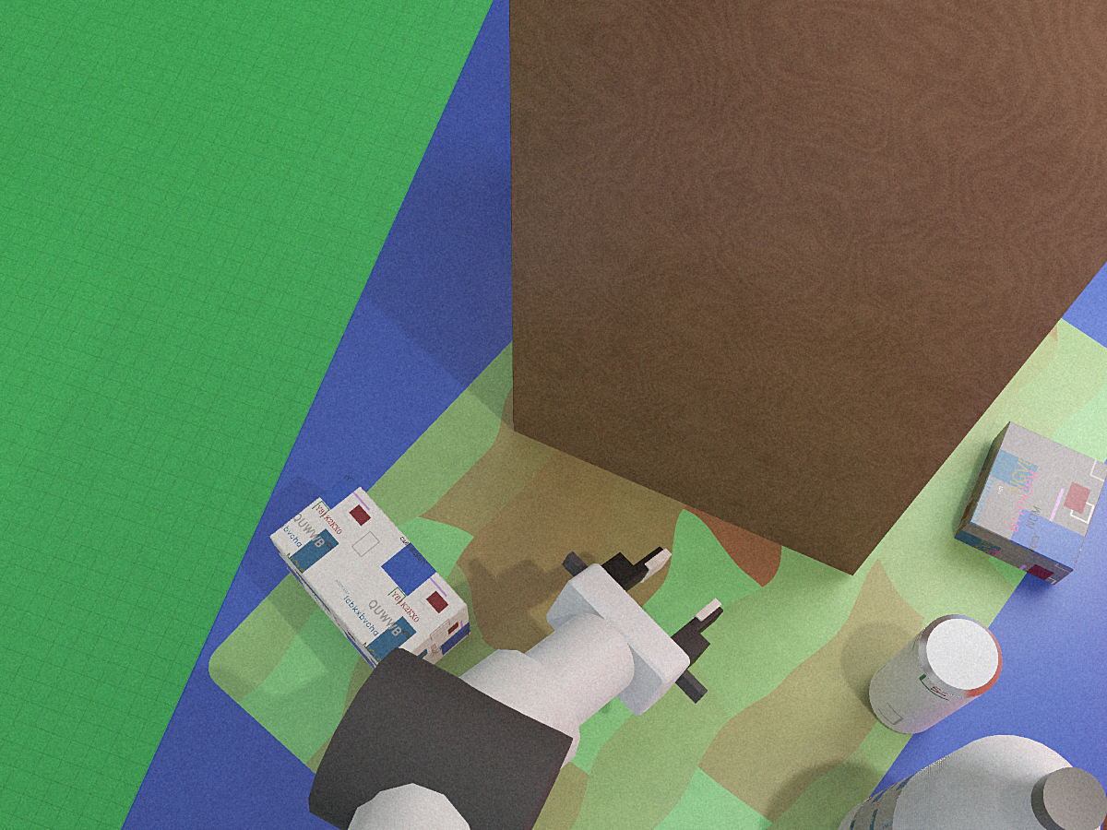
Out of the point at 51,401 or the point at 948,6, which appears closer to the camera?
the point at 948,6

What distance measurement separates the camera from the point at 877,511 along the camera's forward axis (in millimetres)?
854

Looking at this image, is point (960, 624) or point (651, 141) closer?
point (651, 141)

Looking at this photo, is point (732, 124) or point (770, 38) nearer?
point (770, 38)

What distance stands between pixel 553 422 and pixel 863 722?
0.31 m

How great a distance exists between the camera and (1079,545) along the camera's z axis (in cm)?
94.1

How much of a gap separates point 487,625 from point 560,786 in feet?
0.41

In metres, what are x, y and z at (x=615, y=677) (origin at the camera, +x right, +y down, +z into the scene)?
(0.036, 0.154, 0.753)

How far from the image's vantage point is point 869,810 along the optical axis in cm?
81.6

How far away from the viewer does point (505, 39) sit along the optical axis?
1.17 meters

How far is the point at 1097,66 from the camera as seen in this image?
0.46 meters

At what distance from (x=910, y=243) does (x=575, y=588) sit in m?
0.30

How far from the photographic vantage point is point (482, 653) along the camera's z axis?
93.6 centimetres

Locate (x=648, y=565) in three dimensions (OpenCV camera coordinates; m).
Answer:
(0.062, 0.098, 0.831)

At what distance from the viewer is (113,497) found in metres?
1.82

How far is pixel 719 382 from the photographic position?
31.22 inches

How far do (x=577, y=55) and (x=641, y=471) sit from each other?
17.36 inches
